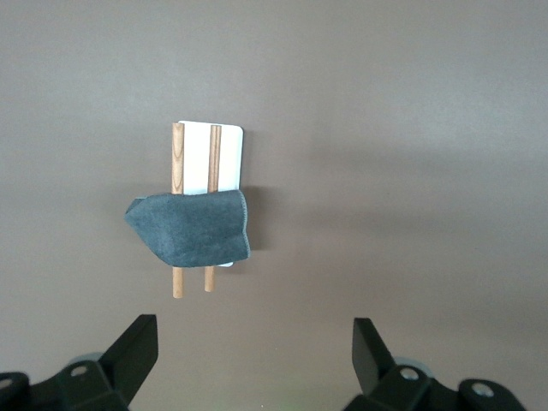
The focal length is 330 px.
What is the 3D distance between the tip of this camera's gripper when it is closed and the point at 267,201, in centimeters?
40.4

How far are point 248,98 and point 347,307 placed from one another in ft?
1.332

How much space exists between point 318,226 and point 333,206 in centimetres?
4.3

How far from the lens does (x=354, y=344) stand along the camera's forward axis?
16.4 cm

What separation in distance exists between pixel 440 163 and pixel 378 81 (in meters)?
0.169

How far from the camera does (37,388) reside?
107mm

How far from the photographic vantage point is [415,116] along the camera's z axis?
1.725 ft

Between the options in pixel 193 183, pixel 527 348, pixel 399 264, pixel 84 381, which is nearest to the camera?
pixel 84 381

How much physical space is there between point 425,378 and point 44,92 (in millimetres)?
628

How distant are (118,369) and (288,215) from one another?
1.504 ft

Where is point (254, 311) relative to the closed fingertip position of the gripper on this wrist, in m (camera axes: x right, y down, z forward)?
(-0.030, 0.126, 0.447)

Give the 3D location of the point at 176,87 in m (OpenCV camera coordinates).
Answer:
(-0.156, -0.189, 0.515)

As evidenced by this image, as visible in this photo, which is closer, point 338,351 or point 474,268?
point 474,268

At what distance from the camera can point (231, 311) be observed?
612 millimetres

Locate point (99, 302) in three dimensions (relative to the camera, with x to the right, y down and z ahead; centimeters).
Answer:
(-32.5, 17.2, 60.6)

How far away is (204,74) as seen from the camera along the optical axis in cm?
51.0

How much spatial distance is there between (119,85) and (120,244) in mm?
265

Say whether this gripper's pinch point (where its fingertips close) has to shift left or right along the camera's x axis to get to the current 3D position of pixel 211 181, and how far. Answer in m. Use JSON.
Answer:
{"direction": "left", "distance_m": 0.078}

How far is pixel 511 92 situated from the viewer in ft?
1.697

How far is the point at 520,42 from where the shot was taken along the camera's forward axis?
501 millimetres

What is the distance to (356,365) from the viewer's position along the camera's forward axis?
6.01 inches

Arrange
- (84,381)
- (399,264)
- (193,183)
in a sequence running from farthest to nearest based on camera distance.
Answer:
1. (399,264)
2. (193,183)
3. (84,381)

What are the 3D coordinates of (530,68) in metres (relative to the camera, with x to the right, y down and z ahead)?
(0.392, -0.217, 0.509)

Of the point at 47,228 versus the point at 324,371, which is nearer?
the point at 47,228

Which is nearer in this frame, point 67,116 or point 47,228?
point 67,116

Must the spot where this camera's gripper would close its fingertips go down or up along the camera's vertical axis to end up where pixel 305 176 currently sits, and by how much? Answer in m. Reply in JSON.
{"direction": "up", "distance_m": 0.116}

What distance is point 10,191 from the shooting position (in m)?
0.553
